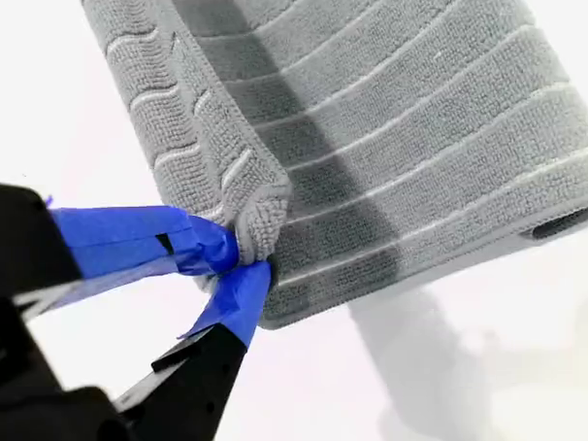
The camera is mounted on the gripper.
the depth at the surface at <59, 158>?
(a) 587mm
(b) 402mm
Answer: b
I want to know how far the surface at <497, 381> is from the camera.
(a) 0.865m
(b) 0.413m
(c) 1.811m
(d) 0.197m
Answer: d
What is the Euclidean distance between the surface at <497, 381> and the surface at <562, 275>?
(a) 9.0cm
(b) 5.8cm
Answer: b
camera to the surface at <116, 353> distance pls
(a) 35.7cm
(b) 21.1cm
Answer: a
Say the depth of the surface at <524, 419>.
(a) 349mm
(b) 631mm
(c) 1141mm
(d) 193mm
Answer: d
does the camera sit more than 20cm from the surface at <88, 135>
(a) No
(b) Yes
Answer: b
